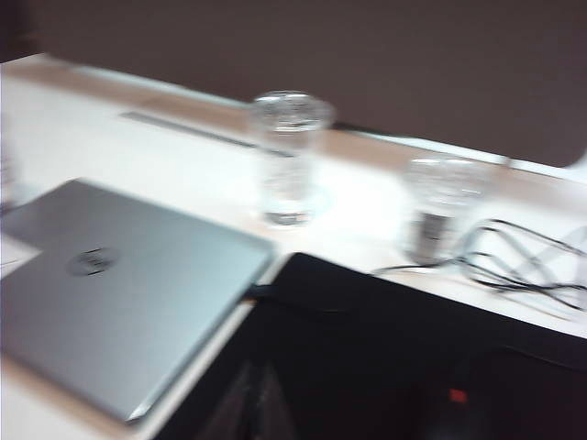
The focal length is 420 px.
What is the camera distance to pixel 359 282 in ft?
1.469

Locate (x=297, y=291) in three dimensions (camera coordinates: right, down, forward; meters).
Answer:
(-0.001, 0.076, 0.433)

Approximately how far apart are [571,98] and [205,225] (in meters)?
0.523

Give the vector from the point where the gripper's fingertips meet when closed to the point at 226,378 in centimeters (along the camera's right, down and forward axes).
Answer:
(-5.2, 9.6, 25.3)

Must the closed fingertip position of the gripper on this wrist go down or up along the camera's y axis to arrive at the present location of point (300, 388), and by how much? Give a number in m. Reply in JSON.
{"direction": "down", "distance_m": 0.102}

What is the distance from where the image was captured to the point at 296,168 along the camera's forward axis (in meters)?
0.475

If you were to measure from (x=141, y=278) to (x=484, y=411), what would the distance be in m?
0.333

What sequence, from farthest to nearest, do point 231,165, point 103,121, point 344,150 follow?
point 103,121, point 344,150, point 231,165

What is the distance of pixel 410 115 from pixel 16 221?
0.586 meters

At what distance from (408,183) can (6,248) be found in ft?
1.437

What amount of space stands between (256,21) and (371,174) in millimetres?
341

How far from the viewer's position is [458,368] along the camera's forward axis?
0.367 m

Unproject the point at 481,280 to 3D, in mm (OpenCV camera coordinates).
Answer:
(203, 69, 463)

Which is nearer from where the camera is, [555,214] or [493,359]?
[493,359]

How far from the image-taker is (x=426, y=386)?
1.140 ft

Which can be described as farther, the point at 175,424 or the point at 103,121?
the point at 103,121

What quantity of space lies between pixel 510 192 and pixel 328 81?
0.347m

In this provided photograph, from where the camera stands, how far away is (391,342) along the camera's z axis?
0.385 metres

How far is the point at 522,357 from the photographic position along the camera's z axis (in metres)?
0.378

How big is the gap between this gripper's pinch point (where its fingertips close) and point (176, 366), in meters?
0.282

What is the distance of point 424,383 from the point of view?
1.154ft

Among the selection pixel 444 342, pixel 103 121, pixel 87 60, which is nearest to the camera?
pixel 444 342

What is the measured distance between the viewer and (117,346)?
36.0 centimetres

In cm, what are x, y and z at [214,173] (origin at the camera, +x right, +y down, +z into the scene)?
(-13.0, -6.9, 64.0)

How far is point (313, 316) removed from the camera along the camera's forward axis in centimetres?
40.7

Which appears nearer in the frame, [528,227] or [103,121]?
[528,227]

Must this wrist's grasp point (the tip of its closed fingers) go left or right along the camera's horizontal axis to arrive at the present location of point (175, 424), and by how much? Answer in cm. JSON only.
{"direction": "left", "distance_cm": 8.4}
